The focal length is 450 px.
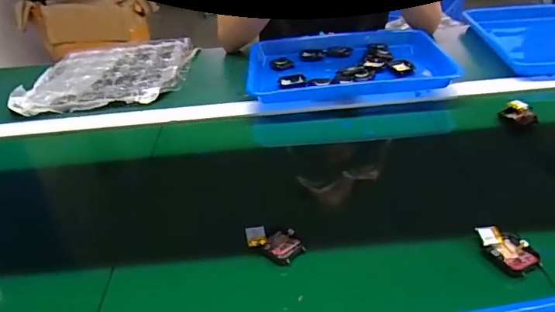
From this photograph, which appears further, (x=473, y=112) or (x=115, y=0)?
(x=115, y=0)

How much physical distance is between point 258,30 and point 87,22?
116.0 centimetres

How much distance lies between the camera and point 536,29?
943 mm

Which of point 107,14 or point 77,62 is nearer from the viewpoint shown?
point 77,62

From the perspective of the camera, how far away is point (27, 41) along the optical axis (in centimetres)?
181.3

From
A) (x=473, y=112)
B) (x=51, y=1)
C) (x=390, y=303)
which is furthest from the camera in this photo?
(x=51, y=1)

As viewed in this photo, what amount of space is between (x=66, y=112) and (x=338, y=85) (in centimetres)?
44.2

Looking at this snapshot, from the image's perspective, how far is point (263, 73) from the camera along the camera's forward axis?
2.561 feet

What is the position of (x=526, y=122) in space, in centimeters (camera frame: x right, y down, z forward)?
(33.7, -4.6, 60.9)

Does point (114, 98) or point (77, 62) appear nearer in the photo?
point (114, 98)

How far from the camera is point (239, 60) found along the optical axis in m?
0.923

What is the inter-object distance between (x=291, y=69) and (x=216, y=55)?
0.744ft

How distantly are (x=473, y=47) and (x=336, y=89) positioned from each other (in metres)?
0.405

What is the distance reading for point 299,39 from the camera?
84.8cm

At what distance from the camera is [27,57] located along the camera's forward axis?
184.3 cm

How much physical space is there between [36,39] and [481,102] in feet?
5.722

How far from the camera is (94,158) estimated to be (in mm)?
731

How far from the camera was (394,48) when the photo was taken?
0.842 meters

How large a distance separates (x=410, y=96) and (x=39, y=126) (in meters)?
0.591

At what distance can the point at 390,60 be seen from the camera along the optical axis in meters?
0.757

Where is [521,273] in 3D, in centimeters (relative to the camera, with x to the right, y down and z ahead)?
(21.9, 10.5, 40.5)

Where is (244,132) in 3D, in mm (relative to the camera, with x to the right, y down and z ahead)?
(-53, -38, 724)

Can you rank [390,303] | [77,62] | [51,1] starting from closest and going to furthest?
[390,303]
[77,62]
[51,1]
